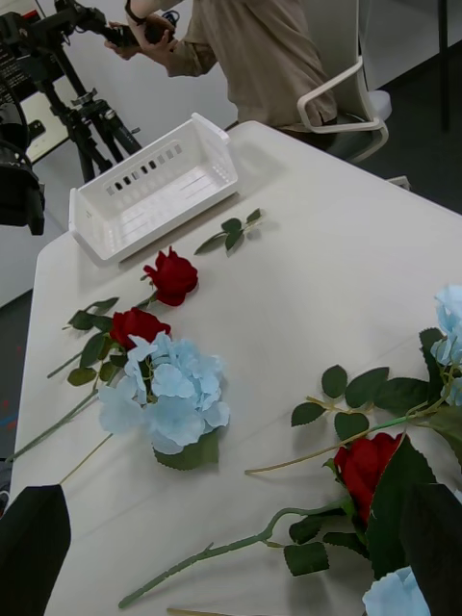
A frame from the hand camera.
Q1. Pulling a string tight with the green stem at pixel (267, 533) as the anchor and the broad green leaf at pixel (365, 388) as the far end, which way does it stretch in the image, left or right?
A1. right

Q2. If a reach ended at the red rose at pixel (172, 279) instead of the green stem at pixel (267, 533), which way must the arm go to fix it, right or left?
A2. right

Q3. Seen by the camera, which item is not farther left, the broad green leaf at pixel (365, 388) or the red rose at pixel (172, 279)?
A3. the broad green leaf

Q4. Suppose a haze effect is added that grows stronger toward the top of the picture; which of the green stem at pixel (267, 533) or the blue flower at pixel (119, 409) looks hazier?
A4. the blue flower

Q5. To get the red rose at pixel (172, 279) sharp after focusing on the blue flower at pixel (119, 409), would the focus have to move farther out?
A5. yes

